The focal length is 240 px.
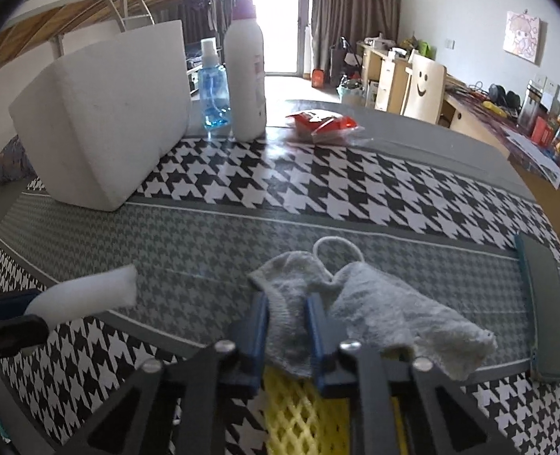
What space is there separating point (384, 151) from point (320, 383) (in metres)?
0.266

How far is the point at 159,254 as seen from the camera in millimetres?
165

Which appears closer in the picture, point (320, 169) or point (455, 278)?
point (455, 278)

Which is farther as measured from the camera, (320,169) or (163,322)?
(320,169)

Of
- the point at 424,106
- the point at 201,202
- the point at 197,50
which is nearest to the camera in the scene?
the point at 201,202

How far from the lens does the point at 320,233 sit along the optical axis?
0.176m

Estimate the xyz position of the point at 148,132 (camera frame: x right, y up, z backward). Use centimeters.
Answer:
(-13.4, 9.9, -20.8)

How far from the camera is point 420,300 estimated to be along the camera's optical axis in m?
0.105

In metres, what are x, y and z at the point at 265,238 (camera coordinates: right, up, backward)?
(-0.010, -0.008, -0.174)

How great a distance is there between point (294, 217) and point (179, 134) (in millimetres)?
190

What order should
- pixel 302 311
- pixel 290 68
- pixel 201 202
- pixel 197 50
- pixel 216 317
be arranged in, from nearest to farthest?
pixel 302 311
pixel 216 317
pixel 201 202
pixel 197 50
pixel 290 68

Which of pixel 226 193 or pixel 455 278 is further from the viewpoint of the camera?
pixel 226 193

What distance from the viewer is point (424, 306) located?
3.97 inches

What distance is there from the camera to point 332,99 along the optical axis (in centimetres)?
242.8

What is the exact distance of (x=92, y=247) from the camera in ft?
0.555

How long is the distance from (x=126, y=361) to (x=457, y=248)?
0.261m

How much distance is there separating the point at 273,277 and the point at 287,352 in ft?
0.165

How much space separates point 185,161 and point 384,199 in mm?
208

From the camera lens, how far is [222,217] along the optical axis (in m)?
0.188

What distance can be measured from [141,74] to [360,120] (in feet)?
0.961

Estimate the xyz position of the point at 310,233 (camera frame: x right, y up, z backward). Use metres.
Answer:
(0.023, -0.004, -0.177)

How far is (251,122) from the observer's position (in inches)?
9.91

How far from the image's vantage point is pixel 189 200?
20.3 cm
